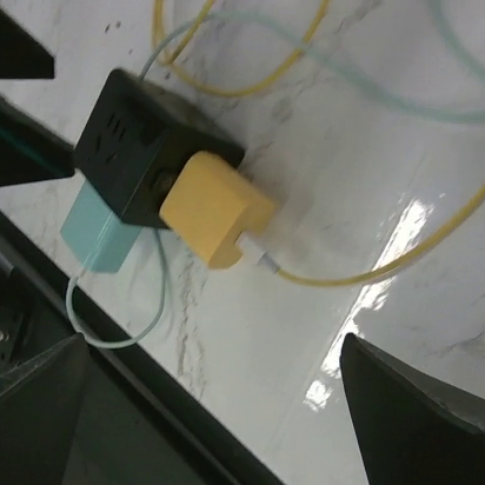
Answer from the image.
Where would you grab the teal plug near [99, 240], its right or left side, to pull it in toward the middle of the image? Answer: right
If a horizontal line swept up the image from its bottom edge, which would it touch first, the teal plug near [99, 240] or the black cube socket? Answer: the teal plug
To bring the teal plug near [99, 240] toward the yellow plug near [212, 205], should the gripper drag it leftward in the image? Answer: no
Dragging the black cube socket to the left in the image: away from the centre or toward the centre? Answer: away from the centre
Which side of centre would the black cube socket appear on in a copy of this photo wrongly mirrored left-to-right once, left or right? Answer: right
